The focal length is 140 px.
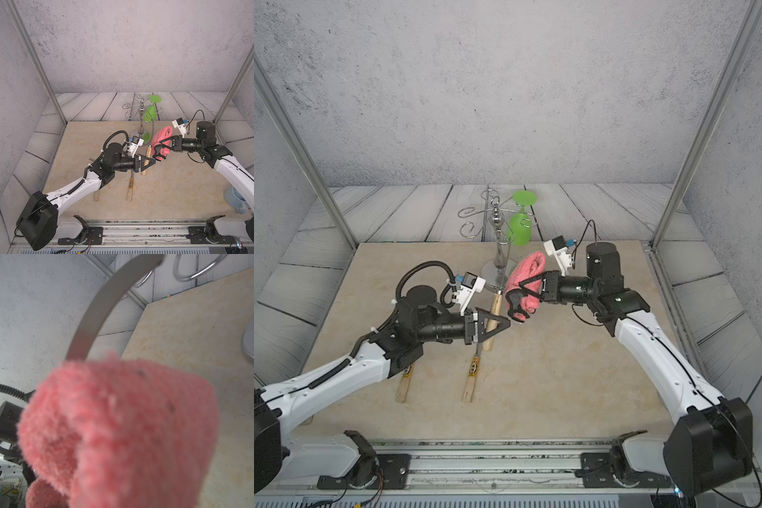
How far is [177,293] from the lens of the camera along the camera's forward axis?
63.7cm

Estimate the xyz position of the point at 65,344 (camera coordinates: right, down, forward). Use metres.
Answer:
(-0.290, -0.159, 0.632)

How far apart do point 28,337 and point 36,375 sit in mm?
155

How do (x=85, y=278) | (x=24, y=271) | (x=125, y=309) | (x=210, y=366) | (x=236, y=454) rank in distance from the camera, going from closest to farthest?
1. (x=236, y=454)
2. (x=210, y=366)
3. (x=24, y=271)
4. (x=85, y=278)
5. (x=125, y=309)

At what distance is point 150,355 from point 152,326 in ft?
0.48

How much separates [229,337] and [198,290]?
0.23 m

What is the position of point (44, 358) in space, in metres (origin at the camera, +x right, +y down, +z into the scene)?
(-0.375, -0.093, 0.597)

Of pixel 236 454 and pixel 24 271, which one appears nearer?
pixel 236 454

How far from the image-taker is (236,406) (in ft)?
1.09

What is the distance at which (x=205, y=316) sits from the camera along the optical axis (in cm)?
48.0

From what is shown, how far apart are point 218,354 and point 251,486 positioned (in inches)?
10.19

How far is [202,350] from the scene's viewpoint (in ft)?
1.43

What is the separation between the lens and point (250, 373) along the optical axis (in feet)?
1.12

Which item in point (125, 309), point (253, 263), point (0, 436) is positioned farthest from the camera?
point (125, 309)

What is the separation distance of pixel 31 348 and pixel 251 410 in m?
0.71

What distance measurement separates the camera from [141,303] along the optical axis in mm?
763

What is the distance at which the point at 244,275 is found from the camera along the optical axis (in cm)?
44.7

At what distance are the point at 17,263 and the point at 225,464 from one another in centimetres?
82.7

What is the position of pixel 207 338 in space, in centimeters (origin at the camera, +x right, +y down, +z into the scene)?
(21.2, -10.7, 44.5)

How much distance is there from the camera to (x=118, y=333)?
2.476ft

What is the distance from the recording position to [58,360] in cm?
63.0

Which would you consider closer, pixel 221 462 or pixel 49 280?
pixel 221 462

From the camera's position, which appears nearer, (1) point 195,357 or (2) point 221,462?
(2) point 221,462
